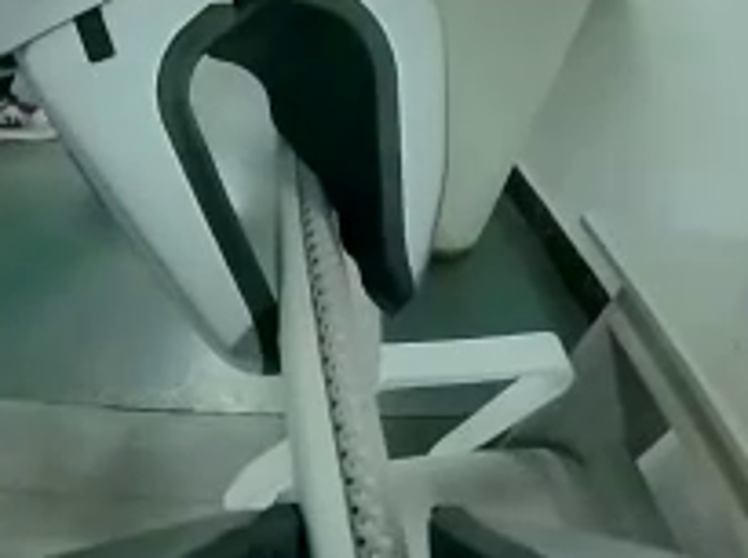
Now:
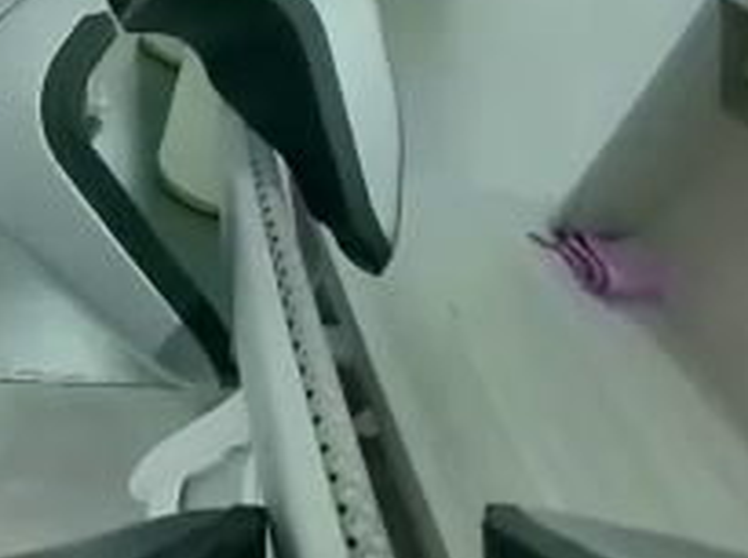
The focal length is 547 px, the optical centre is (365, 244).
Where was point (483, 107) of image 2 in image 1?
[677, 152]
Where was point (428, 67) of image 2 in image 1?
[614, 113]
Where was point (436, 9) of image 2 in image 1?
[617, 58]
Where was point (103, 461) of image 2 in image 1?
hidden
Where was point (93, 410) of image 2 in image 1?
hidden
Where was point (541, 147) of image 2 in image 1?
[741, 191]
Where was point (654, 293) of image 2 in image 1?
out of view
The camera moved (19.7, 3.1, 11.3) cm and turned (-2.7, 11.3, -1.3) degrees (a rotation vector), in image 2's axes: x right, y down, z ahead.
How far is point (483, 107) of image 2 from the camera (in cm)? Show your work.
Match in image 1: (677, 152)
Lens distortion: too large to triangulate
Depth by eye ≈ 95.4 cm
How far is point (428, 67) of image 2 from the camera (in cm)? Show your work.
Match in image 1: (614, 113)
Lens distortion: too large to triangulate
Depth by eye ≈ 110.4 cm
